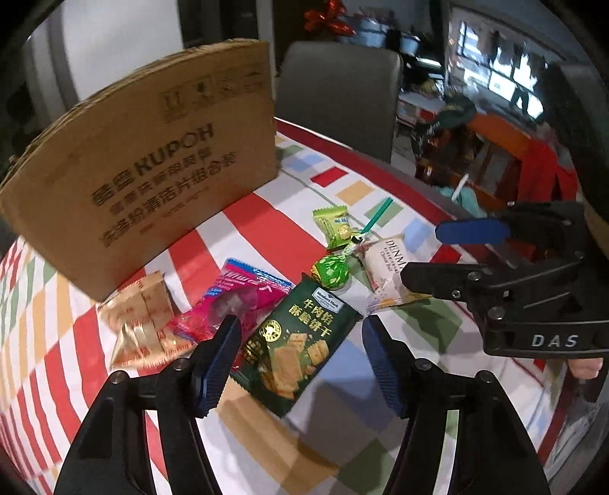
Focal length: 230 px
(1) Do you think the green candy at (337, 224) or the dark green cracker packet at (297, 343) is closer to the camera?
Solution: dark green cracker packet
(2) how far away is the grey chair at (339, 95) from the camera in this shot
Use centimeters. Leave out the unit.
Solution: 52.7
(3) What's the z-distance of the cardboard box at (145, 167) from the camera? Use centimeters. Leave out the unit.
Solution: 12.8
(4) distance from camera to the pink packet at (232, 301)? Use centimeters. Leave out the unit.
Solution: 14.1
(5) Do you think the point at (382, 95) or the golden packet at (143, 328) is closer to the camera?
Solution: golden packet at (143, 328)
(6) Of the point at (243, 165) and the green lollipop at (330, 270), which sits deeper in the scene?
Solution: point at (243, 165)
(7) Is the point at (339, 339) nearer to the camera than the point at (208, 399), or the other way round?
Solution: point at (208, 399)
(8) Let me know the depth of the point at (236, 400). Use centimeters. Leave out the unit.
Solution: 12.5
